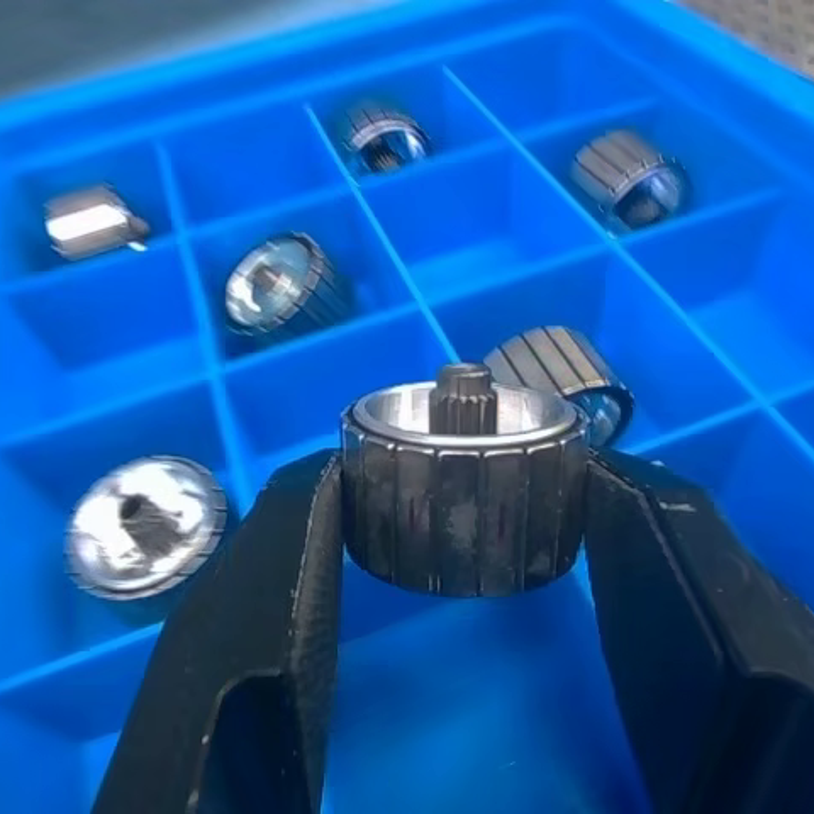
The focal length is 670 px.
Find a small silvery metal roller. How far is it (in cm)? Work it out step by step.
Position in the image: (551, 360)
Endpoints: (510, 338), (629, 416)
Span in the image = sqrt((629 - 510)^2 + (416 - 338)^2) = 142 px
True span: about 3.1 cm
Distance = focal length * true span / span in the image = 670 * 3.1 / 142 = 14.6 cm
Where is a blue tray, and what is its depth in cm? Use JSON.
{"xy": [763, 321], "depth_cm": 18.4}
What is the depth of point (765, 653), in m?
0.06
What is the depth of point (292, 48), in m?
0.21
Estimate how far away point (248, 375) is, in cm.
15.7
